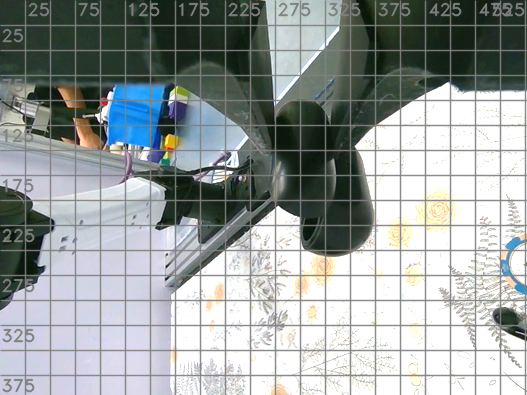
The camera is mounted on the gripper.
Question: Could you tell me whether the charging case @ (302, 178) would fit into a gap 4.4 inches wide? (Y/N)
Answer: Y

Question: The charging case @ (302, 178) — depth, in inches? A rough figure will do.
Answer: Roughly 5 inches.

